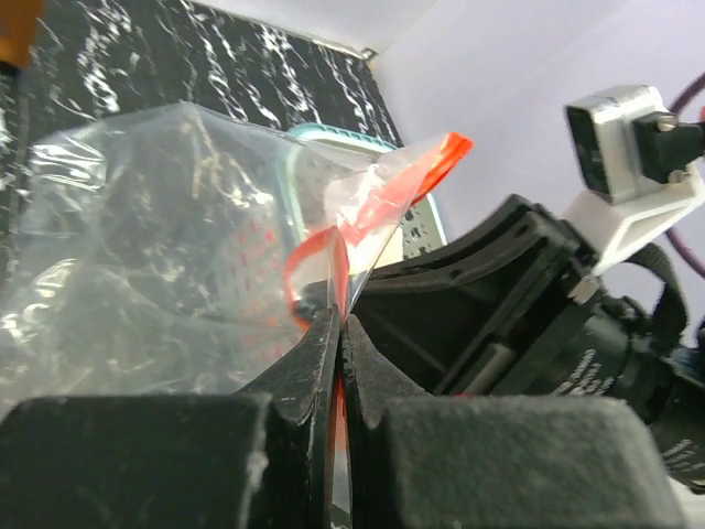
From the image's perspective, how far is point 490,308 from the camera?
18.0 cm

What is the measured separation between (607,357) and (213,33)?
2.029 ft

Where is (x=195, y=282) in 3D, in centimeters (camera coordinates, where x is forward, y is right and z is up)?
(40.7, -14.0, -1.4)

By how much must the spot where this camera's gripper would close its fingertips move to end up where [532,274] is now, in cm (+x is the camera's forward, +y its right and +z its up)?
(1.9, 7.5, 1.6)

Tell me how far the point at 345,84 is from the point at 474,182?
11.62 inches

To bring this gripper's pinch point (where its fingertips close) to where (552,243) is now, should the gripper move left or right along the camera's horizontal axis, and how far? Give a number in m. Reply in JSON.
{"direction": "right", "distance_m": 0.081}

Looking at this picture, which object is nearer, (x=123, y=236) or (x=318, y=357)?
(x=318, y=357)

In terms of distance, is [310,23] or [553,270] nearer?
[553,270]

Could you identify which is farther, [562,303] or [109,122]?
[109,122]

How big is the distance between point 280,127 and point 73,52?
9.98 inches

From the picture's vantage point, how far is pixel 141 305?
1.230 ft

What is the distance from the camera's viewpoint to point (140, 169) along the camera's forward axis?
42.8 centimetres

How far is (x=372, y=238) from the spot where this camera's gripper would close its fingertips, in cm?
3.3

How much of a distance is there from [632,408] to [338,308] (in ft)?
0.46

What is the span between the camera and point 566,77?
2.245 feet

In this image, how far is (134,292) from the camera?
0.38 meters

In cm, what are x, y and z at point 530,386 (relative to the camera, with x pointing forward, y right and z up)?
(18.1, 7.8, -5.0)

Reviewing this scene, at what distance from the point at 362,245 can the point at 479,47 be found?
765 mm

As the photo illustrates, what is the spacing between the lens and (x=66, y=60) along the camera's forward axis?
425 mm

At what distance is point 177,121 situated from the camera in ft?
1.56

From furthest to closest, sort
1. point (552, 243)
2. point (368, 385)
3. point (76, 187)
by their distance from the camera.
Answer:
point (76, 187) > point (552, 243) > point (368, 385)

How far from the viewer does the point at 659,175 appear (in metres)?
0.16

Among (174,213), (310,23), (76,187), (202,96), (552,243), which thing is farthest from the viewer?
(310,23)

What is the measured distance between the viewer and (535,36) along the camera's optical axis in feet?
2.32

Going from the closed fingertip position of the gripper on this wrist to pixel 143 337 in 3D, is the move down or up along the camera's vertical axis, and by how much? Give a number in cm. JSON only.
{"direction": "down", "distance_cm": 4.1}

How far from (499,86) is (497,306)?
2.293 feet

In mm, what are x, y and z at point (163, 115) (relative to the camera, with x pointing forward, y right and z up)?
(473, -200, 168)
